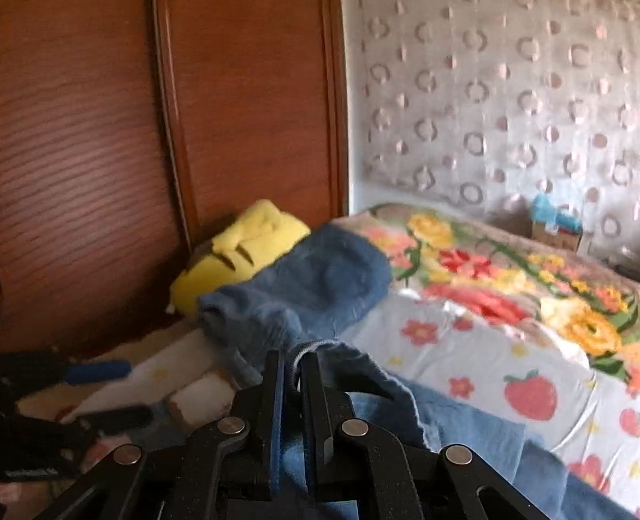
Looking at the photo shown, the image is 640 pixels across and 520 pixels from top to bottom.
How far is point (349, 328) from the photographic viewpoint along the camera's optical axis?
435 millimetres

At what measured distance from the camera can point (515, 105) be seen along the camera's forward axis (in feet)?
4.907

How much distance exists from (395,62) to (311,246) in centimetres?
182.9

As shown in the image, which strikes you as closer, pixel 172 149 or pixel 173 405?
pixel 173 405

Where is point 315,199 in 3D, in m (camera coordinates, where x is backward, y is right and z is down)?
(-1.301, -0.014, -0.235)

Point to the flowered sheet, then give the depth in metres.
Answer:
[463,347], 0.395 metres

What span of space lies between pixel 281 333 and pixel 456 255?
3.364ft

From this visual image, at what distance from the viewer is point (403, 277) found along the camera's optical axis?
3.373 feet

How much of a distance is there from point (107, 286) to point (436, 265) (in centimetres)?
101.1

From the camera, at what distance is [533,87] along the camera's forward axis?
4.521 feet

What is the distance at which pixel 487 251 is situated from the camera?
45.86 inches

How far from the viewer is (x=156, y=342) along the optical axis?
72.6 cm

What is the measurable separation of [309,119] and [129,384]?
1059 millimetres

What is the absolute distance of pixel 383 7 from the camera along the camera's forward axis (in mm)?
1643

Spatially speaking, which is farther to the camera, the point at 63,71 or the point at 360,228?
the point at 360,228

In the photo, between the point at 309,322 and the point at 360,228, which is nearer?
the point at 309,322

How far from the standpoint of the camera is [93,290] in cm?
71.3

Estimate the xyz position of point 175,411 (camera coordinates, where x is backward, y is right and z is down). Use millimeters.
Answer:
(-273, -135, 144)
